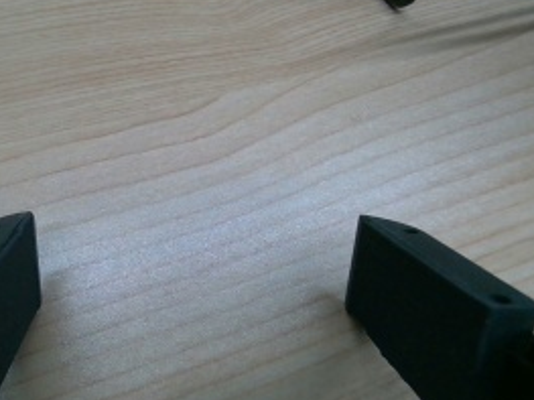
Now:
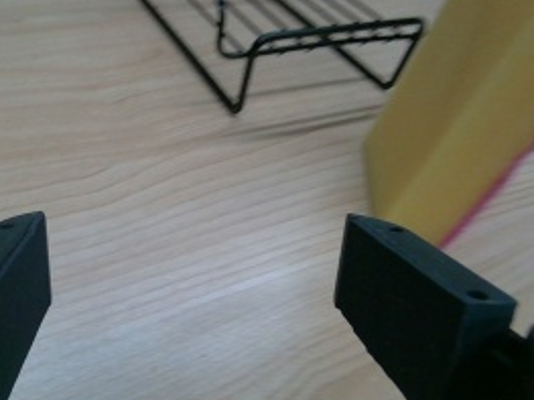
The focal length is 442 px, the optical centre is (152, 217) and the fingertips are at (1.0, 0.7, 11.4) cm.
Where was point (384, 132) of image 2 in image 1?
out of view
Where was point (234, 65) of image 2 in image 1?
out of view
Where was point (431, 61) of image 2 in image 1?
out of view
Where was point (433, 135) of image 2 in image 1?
out of view
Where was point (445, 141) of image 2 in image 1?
out of view
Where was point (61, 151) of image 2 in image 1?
[145, 73]
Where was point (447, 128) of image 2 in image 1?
out of view
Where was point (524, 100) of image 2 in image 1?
out of view
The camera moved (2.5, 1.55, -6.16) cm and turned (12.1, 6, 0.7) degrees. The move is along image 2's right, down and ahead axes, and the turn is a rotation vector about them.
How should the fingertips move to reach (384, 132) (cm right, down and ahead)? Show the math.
Same point in image 1: out of view, so can't triangulate
Depth ≈ 20.6 cm
Right of the camera = (x - centre x) · depth / focal length = (384 - 152) · 20.6 / 442 = 10.8 cm
Down from the camera = (y - centre y) · depth / focal length = (132 - 217) · 20.6 / 442 = -4.0 cm
Offset = (right, down, depth) - fingertips = (10.8, -4.0, 20.6) - (1.0, 0.7, 11.4) = (9.8, -4.7, 9.2) cm
Between the fingers? no
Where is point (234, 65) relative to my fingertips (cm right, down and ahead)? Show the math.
Same point in image 1: out of view, so can't triangulate
Depth ≈ 27.4 cm
Right of the camera = (x - centre x) · depth / focal length = (234 - 152) · 27.4 / 442 = 5.1 cm
Down from the camera = (y - centre y) · depth / focal length = (65 - 217) · 27.4 / 442 = -9.4 cm
Offset = (right, down, depth) - fingertips = (5.1, -9.4, 27.4) - (1.0, 0.7, 11.4) = (4.1, -10.1, 16.0) cm
Between the fingers? no
